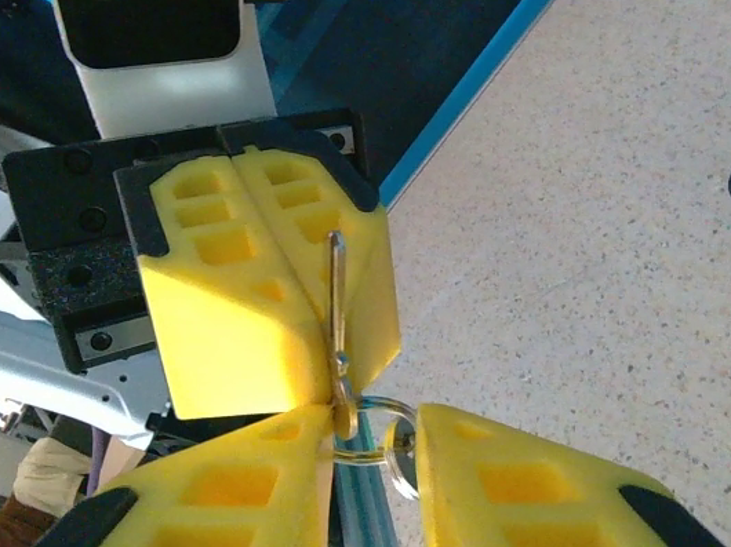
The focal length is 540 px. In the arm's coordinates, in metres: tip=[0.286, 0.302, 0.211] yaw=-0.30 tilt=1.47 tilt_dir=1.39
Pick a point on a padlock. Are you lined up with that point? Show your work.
Padlock: pixel (345, 415)
Where the gripper would land if lowered vertically: (372, 430)
Error right in the picture ≈ 0.001 m
Error up in the picture ≈ -0.001 m
Picture right, in the arm's axes = (cos(yaw), sin(yaw)) = (cos(-0.30), sin(-0.30)) = (0.955, -0.296)
Picture up, in the arm's axes = (-sin(yaw), cos(yaw)) = (0.296, 0.955)
Move = error right × picture right + error up × picture up = 0.001 × (0.955, -0.296) + (-0.001) × (0.296, 0.955) = (0.001, -0.001) m
Goal = tip + move = (0.286, 0.302) + (0.001, -0.001) = (0.287, 0.301) m
Length of the move = √(0.001² + (-0.001)²) = 0.001 m
Lined up (within 0.02 m)? 0.001 < 0.02, so yes
